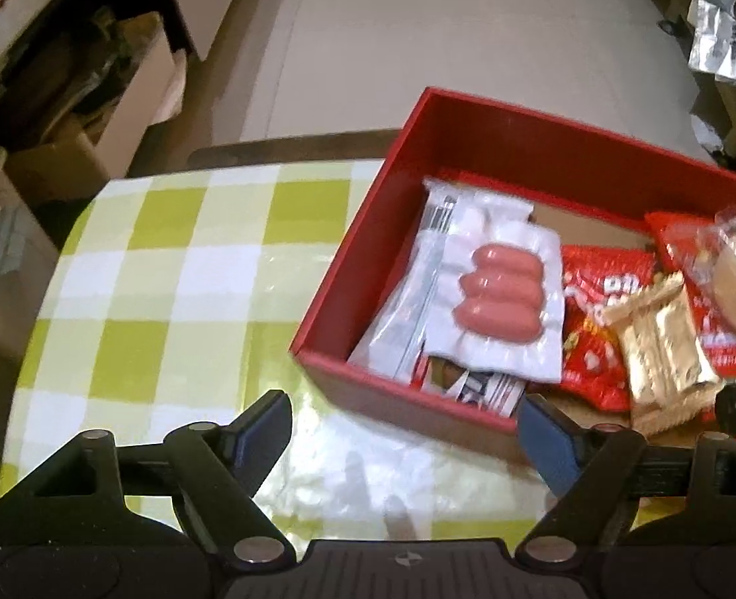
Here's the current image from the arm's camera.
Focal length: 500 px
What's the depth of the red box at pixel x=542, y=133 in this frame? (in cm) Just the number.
27.1

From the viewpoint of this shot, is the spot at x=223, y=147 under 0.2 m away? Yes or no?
no

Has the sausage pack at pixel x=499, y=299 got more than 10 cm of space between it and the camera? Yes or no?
yes

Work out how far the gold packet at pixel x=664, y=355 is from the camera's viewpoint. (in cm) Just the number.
21.3

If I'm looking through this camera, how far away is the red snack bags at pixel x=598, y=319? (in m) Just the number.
0.247

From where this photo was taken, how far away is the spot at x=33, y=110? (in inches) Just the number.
19.3

